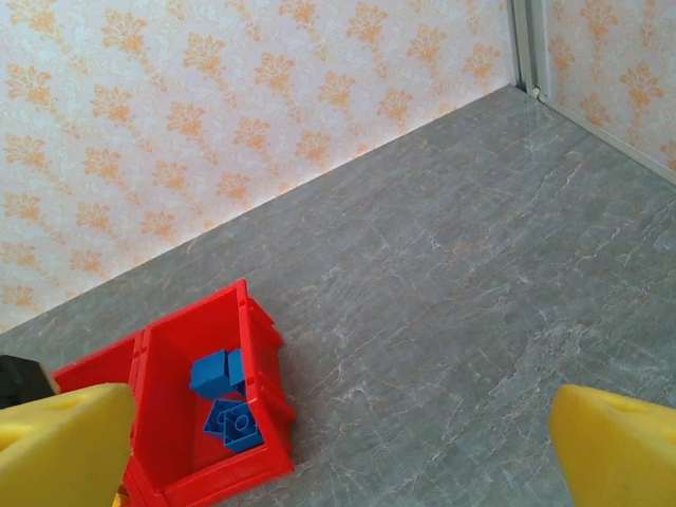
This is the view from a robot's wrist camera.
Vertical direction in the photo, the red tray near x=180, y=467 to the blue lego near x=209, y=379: up.
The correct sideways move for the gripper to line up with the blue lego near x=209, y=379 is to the left.
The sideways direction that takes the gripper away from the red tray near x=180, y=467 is right.
